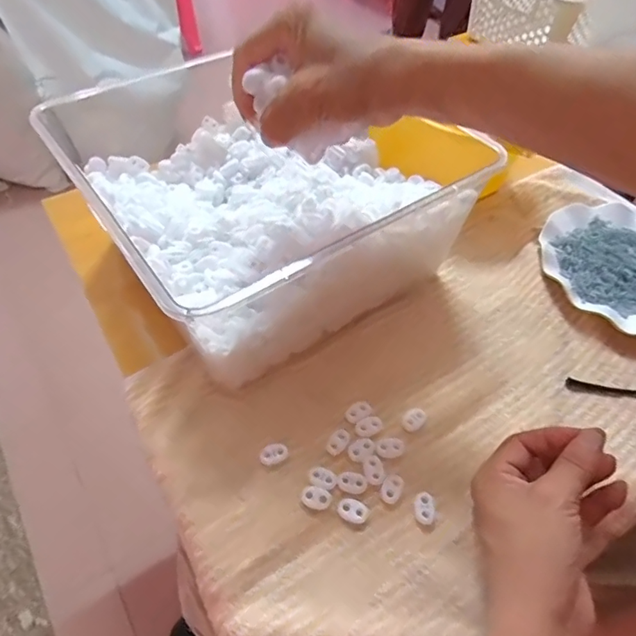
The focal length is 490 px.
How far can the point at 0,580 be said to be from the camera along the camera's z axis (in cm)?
76.9

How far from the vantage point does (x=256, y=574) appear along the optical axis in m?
0.332

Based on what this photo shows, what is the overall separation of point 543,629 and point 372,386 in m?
0.212

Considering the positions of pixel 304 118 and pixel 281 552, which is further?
pixel 281 552

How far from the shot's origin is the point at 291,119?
31.2 centimetres

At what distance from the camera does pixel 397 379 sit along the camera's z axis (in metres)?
0.436

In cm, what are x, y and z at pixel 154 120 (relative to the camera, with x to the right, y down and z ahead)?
(-47.7, -57.6, 141.8)

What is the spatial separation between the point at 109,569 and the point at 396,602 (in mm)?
639

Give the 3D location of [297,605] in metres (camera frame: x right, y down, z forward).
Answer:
(-0.014, 0.187, 0.316)

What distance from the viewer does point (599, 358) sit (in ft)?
1.460

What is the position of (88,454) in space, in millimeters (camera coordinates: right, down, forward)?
(-410, 243, 869)

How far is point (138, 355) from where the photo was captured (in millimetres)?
454

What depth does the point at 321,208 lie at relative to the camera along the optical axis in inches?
16.15

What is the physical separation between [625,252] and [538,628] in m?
0.397

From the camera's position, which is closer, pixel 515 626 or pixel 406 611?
pixel 515 626

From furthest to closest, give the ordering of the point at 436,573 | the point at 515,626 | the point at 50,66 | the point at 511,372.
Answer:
the point at 50,66 > the point at 511,372 > the point at 436,573 > the point at 515,626

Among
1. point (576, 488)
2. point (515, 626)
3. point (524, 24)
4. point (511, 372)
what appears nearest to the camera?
point (515, 626)

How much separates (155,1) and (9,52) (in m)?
0.407

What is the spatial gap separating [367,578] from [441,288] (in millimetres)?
276

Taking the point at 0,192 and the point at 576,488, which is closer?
the point at 576,488

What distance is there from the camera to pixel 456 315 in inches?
18.70

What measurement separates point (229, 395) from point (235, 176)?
0.232 m

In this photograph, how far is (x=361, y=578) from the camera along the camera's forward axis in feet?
1.084
